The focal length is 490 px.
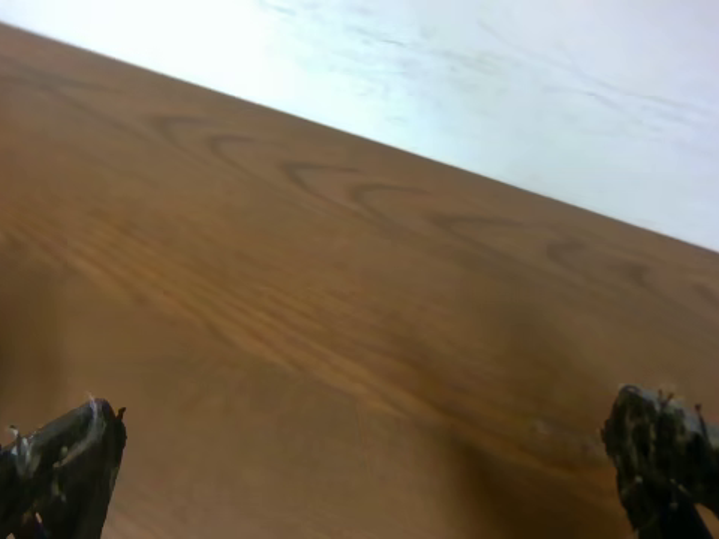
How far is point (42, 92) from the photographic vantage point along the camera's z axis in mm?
667

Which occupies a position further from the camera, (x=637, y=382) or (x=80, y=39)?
(x=80, y=39)

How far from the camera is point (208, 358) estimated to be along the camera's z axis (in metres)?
0.442

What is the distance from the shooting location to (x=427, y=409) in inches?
17.01

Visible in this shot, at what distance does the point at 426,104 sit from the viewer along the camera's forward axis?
59.2 centimetres

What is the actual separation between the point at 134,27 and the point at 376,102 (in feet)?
1.227

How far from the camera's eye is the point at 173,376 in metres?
0.427

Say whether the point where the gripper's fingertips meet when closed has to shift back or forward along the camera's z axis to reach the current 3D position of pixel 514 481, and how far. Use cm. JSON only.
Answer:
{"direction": "forward", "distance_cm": 30.5}

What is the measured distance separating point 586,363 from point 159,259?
1.457ft

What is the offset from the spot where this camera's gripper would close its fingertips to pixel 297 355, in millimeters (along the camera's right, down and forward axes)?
(-56, 46, 358)

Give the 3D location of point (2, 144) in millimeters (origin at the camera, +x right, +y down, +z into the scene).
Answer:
(-448, -157, 594)

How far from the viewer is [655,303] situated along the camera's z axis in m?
0.531

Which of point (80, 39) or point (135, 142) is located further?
point (80, 39)

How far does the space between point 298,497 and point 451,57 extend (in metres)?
0.470

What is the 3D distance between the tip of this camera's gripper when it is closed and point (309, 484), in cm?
32.1

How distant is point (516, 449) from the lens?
0.416 m

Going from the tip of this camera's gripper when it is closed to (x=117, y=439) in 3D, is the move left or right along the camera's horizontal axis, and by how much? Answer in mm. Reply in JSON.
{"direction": "left", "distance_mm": 47}

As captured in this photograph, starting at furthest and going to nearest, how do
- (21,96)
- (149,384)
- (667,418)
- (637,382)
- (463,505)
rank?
(21,96)
(637,382)
(149,384)
(463,505)
(667,418)

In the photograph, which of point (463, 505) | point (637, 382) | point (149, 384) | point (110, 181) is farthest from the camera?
point (110, 181)

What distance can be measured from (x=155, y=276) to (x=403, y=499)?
0.319 metres

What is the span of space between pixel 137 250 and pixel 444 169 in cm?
38.4

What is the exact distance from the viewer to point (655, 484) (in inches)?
3.22

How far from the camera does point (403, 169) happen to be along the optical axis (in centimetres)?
62.8

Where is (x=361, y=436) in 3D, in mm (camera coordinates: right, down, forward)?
(2, 141, 411)

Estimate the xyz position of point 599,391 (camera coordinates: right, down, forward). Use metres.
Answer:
(0.225, 0.114, 0.458)

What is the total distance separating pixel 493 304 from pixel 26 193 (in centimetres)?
53.8

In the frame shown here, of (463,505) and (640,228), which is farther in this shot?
(640,228)
